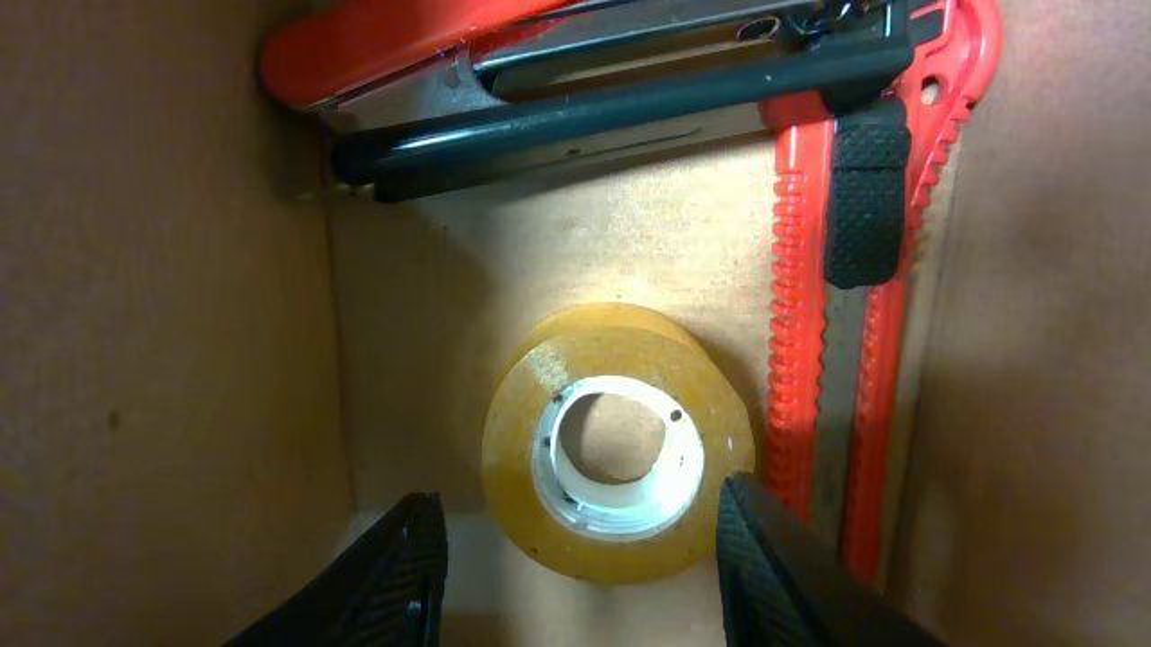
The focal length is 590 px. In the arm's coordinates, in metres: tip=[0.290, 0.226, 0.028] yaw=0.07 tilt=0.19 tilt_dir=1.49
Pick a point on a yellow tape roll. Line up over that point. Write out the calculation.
Yellow tape roll: pixel (617, 532)
Where the gripper would land: (566, 462)
Offset right in the picture: about 0.010 m
Offset up in the picture: about -0.011 m
Picture right, in the arm's axes = (cos(yaw), sin(yaw)) = (cos(0.07), sin(0.07)) = (0.998, 0.070)
Picture up, in the arm's axes = (-sin(yaw), cos(yaw)) = (-0.070, 0.998)
Move = offset right * picture right + offset up * picture up = 0.010 * (0.998, 0.070) + (-0.011) * (-0.070, 0.998) = (0.011, -0.010) m
Target = tip + move = (0.290, 0.226) + (0.011, -0.010) = (0.301, 0.216) m
Length of the move = sqrt(0.011^2 + (-0.010)^2) = 0.015 m
Lined up already (within 0.02 m)? 0.015 < 0.02, so yes
